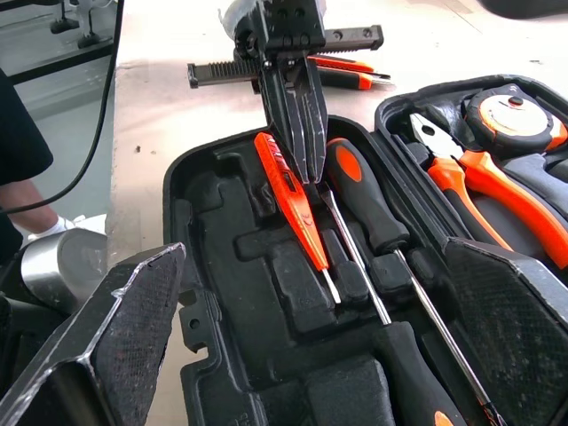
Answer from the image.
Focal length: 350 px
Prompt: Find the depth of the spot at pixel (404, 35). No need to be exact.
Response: approximately 0.34 meters

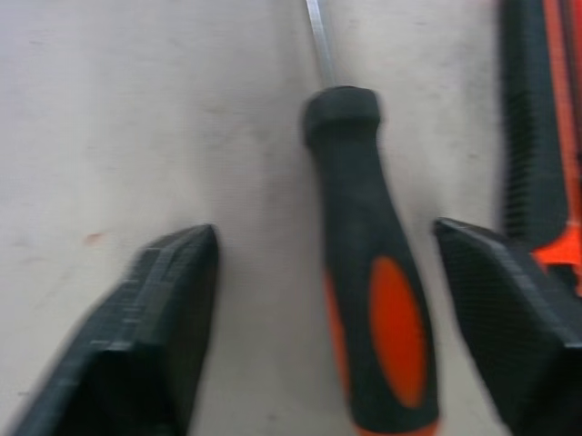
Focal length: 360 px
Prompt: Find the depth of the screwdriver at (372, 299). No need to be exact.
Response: approximately 0.08 meters

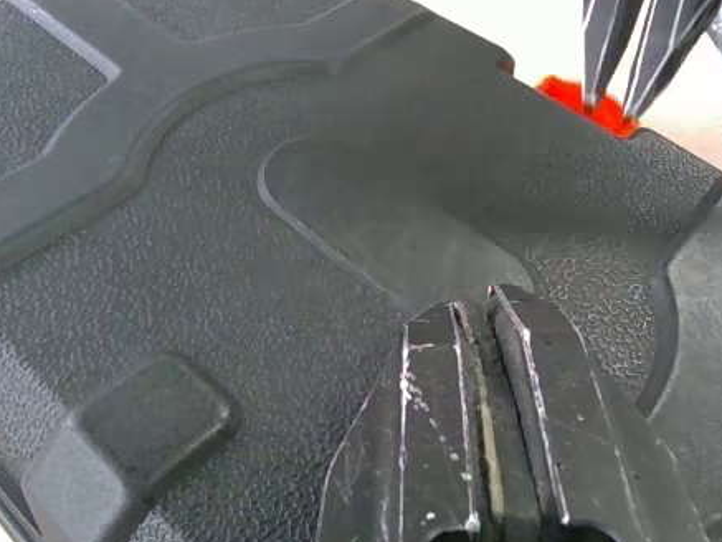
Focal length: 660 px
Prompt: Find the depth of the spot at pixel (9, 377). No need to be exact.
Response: approximately 0.11 meters

